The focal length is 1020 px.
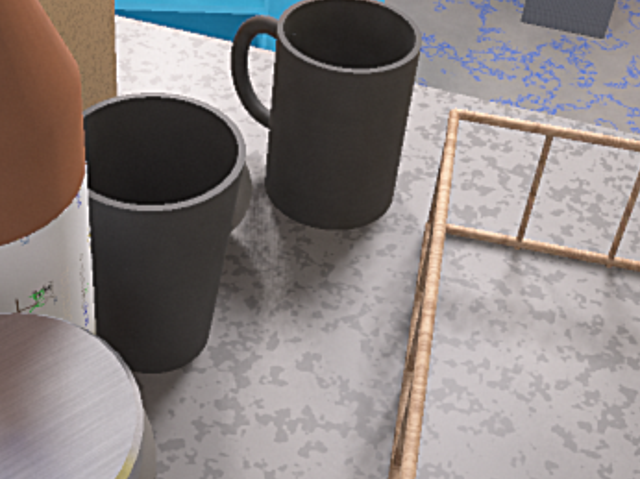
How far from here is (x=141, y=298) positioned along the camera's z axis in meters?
0.425

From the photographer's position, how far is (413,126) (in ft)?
2.040

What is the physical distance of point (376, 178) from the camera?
0.532m

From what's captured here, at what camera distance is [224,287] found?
0.511 m

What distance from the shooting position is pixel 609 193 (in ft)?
1.948

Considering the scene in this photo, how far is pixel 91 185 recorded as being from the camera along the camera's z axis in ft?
1.452

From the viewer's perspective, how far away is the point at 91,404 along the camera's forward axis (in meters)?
0.281

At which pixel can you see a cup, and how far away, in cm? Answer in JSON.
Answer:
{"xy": [160, 245], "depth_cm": 40.0}
